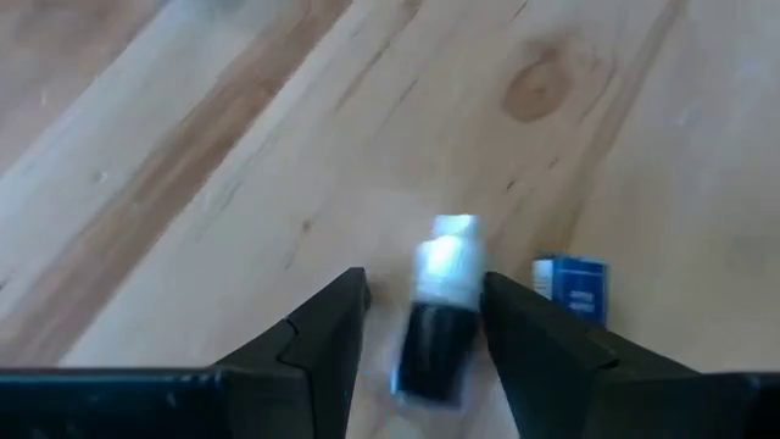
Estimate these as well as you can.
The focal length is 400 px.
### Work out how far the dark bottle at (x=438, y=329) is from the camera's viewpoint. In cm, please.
10.0 centimeters.

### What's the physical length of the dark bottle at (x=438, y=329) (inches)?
2.0 inches.

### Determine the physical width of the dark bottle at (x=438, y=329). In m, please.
0.017 meters.

